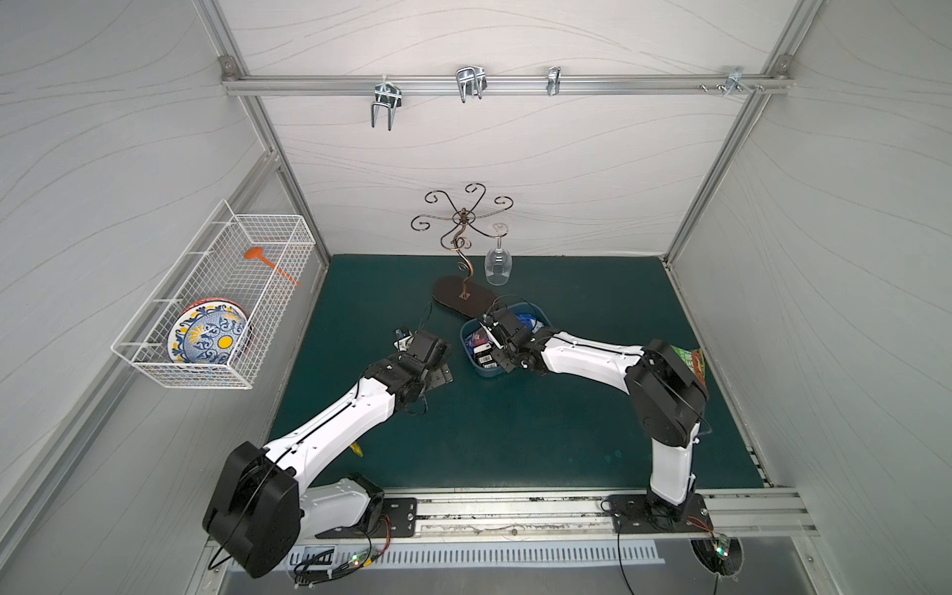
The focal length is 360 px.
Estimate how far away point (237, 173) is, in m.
0.830
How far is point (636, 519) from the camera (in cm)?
74.6
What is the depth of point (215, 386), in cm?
60.1
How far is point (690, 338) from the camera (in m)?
1.045
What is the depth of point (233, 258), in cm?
76.7
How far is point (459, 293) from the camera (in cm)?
110.8
